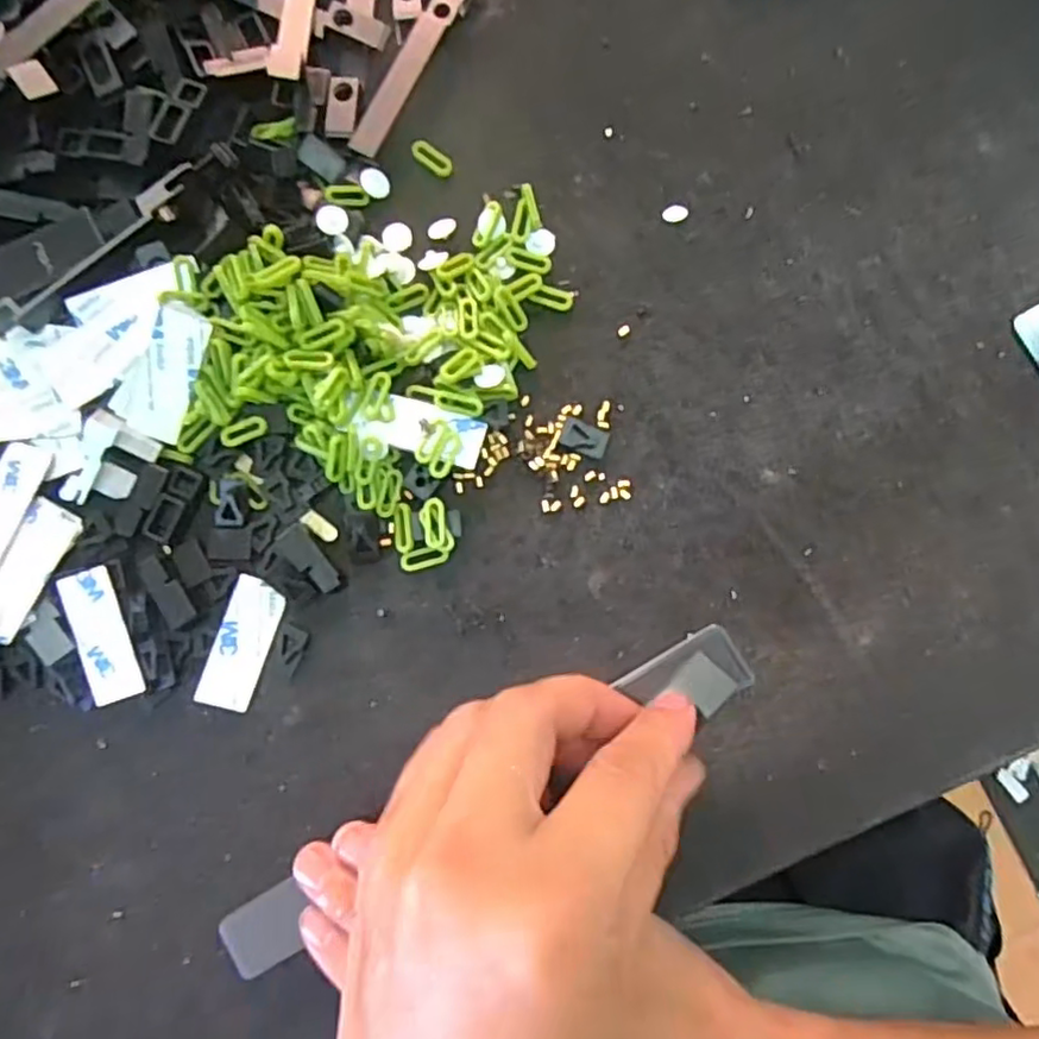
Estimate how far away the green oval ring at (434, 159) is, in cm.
30.2
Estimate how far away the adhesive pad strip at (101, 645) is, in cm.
27.9
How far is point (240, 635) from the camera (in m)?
0.28
